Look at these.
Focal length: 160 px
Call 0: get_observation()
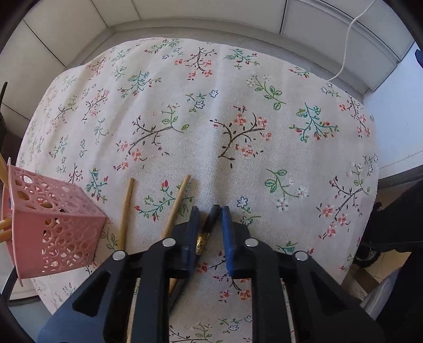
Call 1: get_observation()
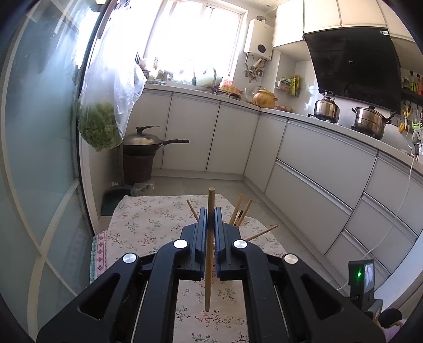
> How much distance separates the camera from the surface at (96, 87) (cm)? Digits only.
23.3
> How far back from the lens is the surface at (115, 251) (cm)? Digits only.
36.4
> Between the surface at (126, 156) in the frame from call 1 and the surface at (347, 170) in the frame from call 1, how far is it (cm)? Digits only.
132.8
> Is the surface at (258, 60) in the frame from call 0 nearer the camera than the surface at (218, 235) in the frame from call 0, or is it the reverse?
surface at (218, 235) in the frame from call 0
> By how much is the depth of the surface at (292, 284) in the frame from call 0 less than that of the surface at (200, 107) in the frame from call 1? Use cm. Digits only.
119.8
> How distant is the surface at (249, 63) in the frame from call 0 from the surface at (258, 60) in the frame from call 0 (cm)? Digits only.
1.2
